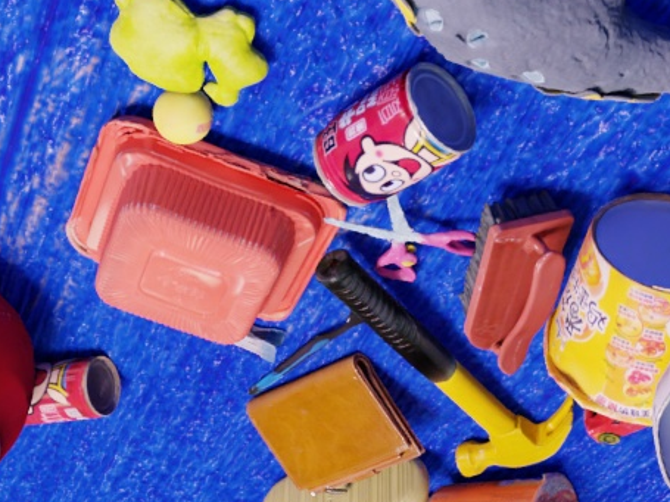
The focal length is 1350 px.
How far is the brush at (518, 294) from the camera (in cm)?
97.3
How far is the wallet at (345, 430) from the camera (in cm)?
115.6
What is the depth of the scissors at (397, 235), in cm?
97.8
